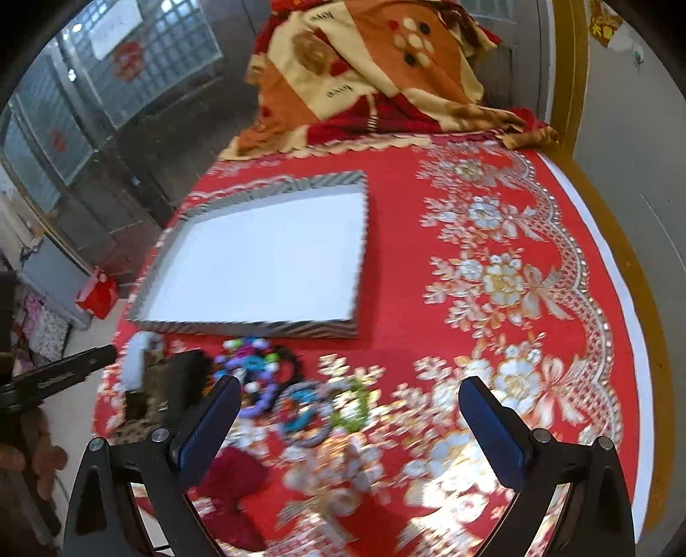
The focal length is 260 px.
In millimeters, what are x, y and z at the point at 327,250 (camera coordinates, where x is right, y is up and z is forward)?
(-22, 63, 305)

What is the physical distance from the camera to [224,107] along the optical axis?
62.5 cm

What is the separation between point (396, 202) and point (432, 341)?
20.1 centimetres

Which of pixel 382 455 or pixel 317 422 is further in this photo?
pixel 317 422

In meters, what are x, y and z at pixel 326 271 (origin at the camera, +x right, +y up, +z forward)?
(-0.021, 0.036, 0.289)

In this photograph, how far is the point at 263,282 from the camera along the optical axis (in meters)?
0.301

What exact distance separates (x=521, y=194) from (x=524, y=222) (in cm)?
6.6

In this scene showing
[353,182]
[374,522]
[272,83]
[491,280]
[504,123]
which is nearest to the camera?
[374,522]

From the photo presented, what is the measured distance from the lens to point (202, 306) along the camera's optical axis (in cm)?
30.5

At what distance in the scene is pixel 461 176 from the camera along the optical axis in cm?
34.2

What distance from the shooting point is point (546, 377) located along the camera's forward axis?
0.183 meters

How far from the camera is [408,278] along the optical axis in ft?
0.882

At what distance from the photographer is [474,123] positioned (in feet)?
1.280

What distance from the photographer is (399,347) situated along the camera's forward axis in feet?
0.766

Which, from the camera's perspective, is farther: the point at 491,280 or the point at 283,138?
the point at 283,138

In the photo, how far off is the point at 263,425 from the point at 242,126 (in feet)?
2.980

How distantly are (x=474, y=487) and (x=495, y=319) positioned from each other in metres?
0.155
